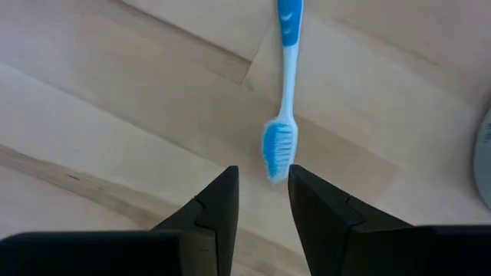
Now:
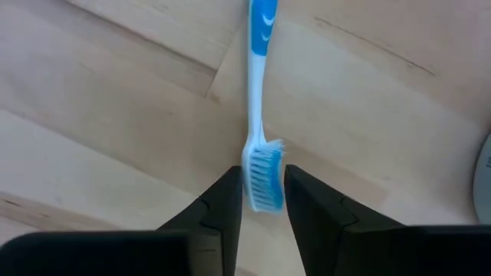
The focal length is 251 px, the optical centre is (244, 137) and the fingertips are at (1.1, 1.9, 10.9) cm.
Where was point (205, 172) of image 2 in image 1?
[237, 147]
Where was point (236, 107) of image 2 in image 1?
[269, 94]
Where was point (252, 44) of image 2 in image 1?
[282, 38]
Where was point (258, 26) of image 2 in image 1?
[287, 23]
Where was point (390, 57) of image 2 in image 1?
[399, 50]
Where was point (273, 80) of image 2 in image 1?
[300, 70]
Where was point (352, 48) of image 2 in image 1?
[367, 43]
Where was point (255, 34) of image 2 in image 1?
[284, 29]
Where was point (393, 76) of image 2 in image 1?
[402, 66]
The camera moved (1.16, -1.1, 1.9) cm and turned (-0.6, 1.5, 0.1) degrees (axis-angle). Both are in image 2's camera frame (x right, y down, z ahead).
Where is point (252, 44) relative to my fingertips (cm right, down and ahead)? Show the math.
In image 1: (282, 38)
Lens distortion: small
Corrected for the turn = (282, 38) rotated by (0.6, -1.5, -0.1) degrees = (275, 35)
Disparity in x = 275 - 252 = 23 px
Pixels from centre = 275 - 244 = 31 px
Depth = (focal length * move right - pixels from centre * move ahead) / disparity = (251 * 1.16 - 31 * 1.9) / 23 = (291.16 - 58.9) / 23 = 232.26 / 23 = 10.1 cm
Right of the camera = (x - centre x) * depth / focal length = (252 - 244) * 10.1 / 251 = 0.3 cm
Down from the camera = (y - centre y) * depth / focal length = (44 - 137) * 10.1 / 251 = -3.7 cm
From the fingertips = (right, down, depth) - fingertips = (0.3, -3.7, 10.1) - (1.1, 1.9, 10.9) = (-0.8, -5.6, -0.8) cm
If I closed now, would that point be between the fingertips? no
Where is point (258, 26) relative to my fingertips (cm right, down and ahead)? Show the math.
In image 1: (287, 23)
Lens distortion: small
Corrected for the turn = (287, 23) rotated by (0.6, -1.5, -0.1) degrees = (280, 20)
Disparity in x = 280 - 258 = 22 px
Pixels from centre = 280 - 244 = 36 px
Depth = (focal length * move right - pixels from centre * move ahead) / disparity = (251 * 1.16 - 36 * 1.9) / 22 = (291.16 - 68.4) / 22 = 222.76 / 22 = 10.1 cm
Right of the camera = (x - centre x) * depth / focal length = (258 - 244) * 10.1 / 251 = 0.6 cm
Down from the camera = (y - centre y) * depth / focal length = (26 - 137) * 10.1 / 251 = -4.5 cm
From the fingertips = (right, down, depth) - fingertips = (0.6, -4.5, 10.1) - (1.1, 1.9, 10.9) = (-0.5, -6.4, -0.8) cm
If I closed now, would that point be between the fingertips? no
